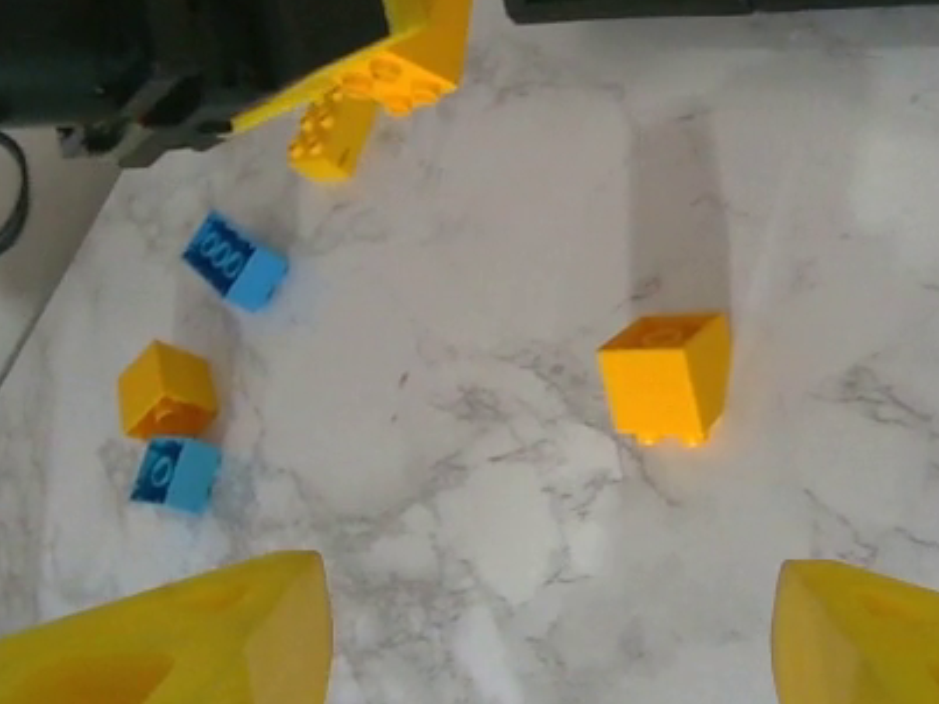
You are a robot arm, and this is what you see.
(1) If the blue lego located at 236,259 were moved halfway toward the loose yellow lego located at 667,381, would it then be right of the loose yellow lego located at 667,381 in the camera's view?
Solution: no
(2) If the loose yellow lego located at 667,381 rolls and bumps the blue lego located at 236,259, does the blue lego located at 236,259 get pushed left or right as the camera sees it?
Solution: left
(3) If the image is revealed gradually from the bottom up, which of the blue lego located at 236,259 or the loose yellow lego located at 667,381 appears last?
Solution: the blue lego
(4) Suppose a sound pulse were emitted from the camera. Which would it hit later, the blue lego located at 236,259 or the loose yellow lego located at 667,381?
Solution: the blue lego
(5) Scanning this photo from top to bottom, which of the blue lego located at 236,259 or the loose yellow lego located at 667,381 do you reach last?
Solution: the loose yellow lego
